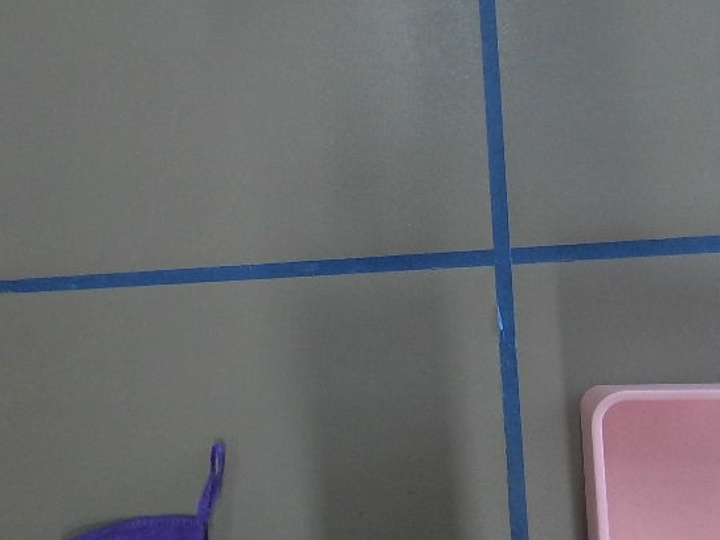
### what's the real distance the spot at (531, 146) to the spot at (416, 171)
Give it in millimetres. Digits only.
73

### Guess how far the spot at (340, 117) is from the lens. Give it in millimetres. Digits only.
399

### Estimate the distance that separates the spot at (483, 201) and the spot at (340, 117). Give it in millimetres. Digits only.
109

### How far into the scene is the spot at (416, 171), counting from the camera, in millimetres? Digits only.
386

